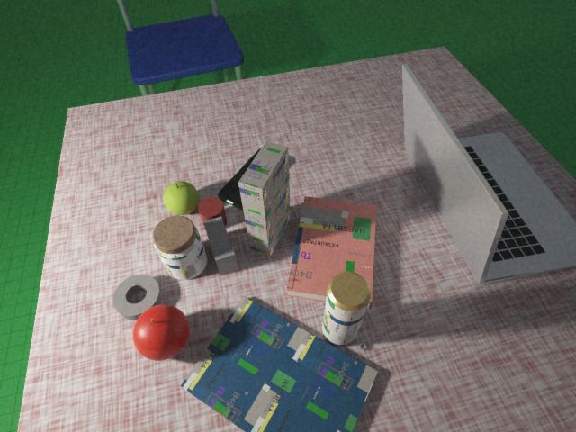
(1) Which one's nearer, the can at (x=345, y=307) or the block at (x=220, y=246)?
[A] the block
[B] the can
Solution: B
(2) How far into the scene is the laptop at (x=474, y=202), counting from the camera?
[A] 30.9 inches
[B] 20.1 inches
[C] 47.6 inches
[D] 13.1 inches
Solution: B
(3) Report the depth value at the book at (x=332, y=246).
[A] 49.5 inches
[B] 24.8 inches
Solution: B
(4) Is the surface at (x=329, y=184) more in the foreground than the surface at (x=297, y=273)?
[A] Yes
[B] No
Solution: B
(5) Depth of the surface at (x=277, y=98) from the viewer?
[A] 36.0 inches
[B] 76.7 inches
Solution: A
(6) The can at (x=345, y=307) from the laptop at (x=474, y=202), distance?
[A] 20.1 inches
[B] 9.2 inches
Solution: B
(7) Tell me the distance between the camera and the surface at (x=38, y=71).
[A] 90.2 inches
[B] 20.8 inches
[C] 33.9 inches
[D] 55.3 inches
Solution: A
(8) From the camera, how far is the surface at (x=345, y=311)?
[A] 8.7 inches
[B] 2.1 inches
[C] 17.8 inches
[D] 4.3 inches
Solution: C
